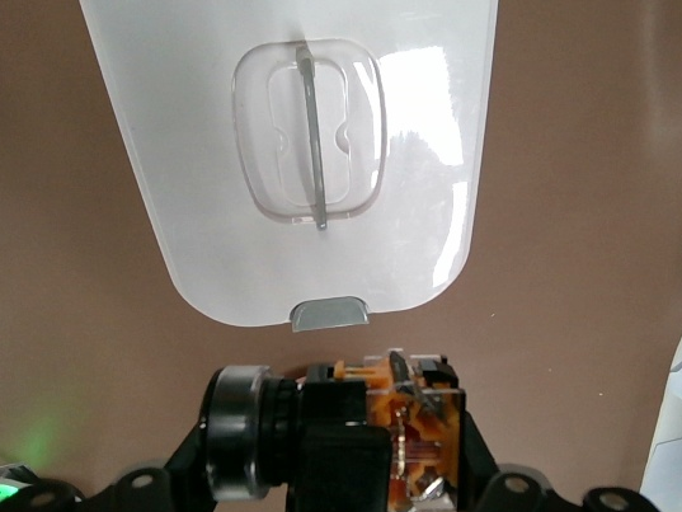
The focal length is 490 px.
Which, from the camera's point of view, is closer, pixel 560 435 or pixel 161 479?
pixel 161 479

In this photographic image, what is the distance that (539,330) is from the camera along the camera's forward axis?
2.189 ft

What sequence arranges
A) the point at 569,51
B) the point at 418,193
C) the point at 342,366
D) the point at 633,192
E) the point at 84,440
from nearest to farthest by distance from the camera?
the point at 342,366 < the point at 418,193 < the point at 569,51 < the point at 633,192 < the point at 84,440

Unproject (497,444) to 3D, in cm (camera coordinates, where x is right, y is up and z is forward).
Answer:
(26.4, -31.8, 81.2)

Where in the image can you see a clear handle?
(309,127)

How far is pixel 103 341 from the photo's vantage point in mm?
603

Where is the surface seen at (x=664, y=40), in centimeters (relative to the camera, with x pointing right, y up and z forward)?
(30.9, 20.6, 45.0)

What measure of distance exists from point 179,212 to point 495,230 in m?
0.36

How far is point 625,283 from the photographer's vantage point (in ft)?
2.08

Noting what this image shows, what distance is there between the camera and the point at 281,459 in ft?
0.40

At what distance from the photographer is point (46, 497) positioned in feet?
0.35

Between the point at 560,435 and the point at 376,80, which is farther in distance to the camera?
the point at 560,435

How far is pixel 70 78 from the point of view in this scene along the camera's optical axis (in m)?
0.44

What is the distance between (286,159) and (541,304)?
1.473 ft

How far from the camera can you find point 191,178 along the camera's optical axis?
338mm

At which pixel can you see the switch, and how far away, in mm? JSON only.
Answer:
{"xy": [417, 426], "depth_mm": 123}

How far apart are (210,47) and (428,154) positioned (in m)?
0.15

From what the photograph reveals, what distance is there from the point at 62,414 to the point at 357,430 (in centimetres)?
68.4

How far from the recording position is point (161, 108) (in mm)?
308
